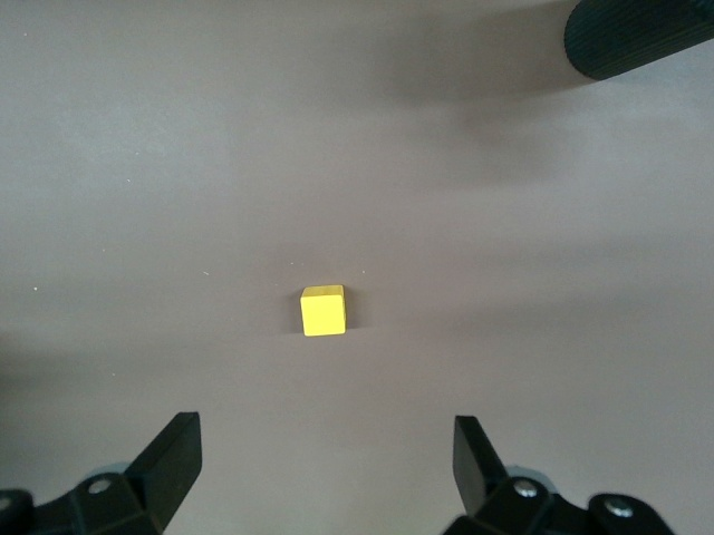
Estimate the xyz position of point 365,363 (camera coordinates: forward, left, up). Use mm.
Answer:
(580, -8, -127)

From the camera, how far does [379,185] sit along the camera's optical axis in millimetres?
532

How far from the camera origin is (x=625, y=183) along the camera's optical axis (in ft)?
1.761

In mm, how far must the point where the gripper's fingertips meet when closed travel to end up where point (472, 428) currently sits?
56

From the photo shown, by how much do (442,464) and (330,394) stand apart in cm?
19.3

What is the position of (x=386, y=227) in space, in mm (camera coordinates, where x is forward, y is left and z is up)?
(543, -34, 52)

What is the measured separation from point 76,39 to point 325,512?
69.3cm

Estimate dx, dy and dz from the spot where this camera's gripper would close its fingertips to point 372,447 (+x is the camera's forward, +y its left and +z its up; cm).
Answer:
(44.3, -2.8, -19.2)

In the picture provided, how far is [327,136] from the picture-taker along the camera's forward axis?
51.9 cm

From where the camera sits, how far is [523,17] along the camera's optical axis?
0.496 m

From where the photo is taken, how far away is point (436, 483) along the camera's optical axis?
621mm

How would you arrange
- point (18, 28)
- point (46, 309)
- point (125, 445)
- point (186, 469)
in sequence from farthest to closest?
point (125, 445), point (46, 309), point (18, 28), point (186, 469)

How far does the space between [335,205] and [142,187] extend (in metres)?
0.238

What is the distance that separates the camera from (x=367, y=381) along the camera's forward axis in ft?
1.921

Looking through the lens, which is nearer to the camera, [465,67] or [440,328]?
[465,67]

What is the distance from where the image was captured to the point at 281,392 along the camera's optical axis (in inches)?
23.11

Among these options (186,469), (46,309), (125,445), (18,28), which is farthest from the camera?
(125,445)

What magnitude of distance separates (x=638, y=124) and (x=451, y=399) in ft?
1.387

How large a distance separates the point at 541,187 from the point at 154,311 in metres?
0.519

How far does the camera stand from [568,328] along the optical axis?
57.4 centimetres

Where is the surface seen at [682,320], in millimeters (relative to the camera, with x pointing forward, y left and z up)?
(575, -434, -69)

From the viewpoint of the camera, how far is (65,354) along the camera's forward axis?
22.46 inches

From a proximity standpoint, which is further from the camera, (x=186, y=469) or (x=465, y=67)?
(x=465, y=67)

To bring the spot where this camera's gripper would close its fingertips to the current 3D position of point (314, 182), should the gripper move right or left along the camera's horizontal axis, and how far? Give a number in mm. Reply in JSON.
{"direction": "left", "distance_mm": 45}

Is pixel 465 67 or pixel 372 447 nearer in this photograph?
pixel 465 67

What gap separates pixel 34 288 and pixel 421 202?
0.508 m

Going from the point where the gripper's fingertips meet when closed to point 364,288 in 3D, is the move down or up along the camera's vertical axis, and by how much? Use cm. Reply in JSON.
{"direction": "up", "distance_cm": 3.5}
